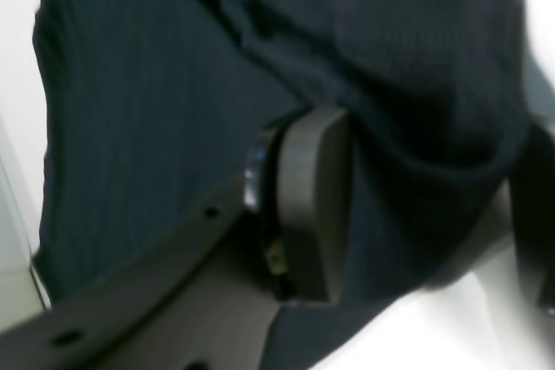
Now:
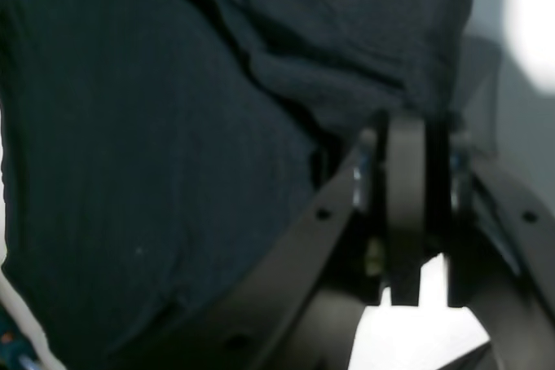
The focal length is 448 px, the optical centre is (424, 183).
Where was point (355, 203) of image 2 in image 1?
on the gripper
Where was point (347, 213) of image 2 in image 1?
on the gripper
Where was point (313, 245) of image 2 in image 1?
on the gripper
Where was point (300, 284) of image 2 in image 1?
on the gripper
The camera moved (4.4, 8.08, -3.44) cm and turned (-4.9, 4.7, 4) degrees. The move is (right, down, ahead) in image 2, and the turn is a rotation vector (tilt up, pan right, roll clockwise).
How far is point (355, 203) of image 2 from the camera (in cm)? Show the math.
Same point in image 1: it moves with the camera, so can't triangulate
Depth by eye ≈ 8.9 cm
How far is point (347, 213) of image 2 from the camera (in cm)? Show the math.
Same point in image 1: it moves with the camera, so can't triangulate
Depth by eye ≈ 8.6 cm
